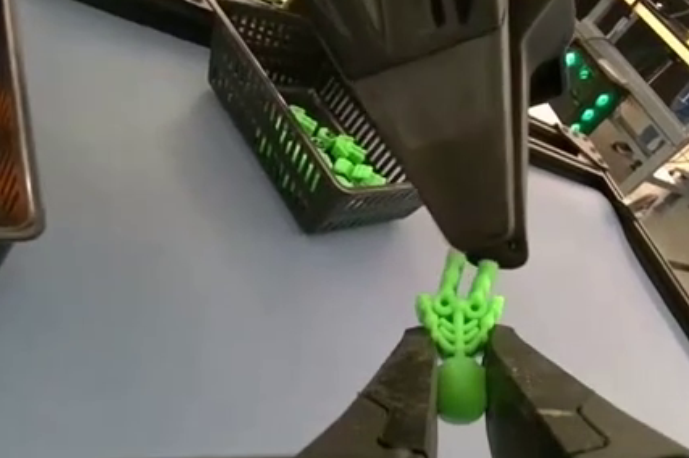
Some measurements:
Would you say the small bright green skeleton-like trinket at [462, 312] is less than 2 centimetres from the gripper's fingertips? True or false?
true
